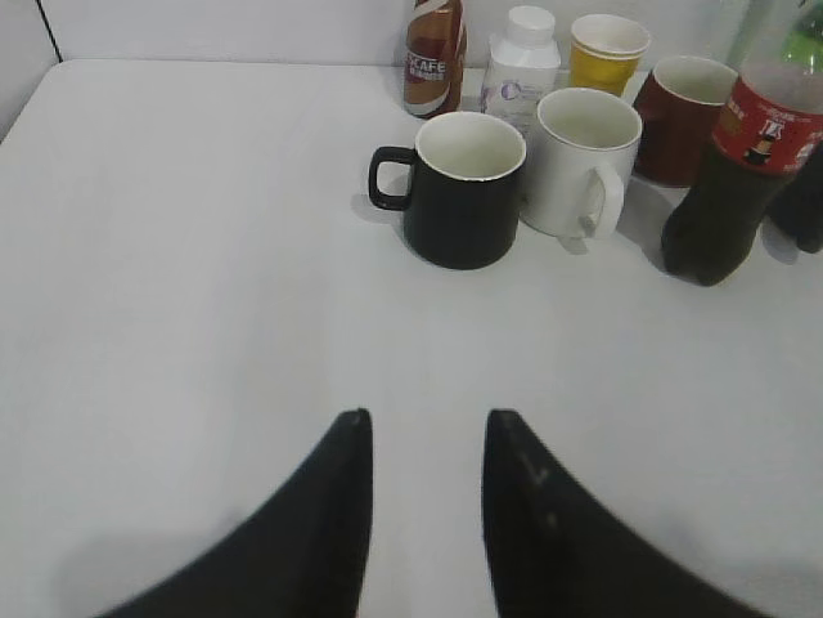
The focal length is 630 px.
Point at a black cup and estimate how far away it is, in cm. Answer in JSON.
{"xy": [459, 187], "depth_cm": 41.9}
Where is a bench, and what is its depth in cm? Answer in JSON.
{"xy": [193, 258], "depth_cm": 47.4}
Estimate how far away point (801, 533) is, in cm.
35.9
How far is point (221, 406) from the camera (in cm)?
39.2
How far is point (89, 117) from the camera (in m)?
0.583
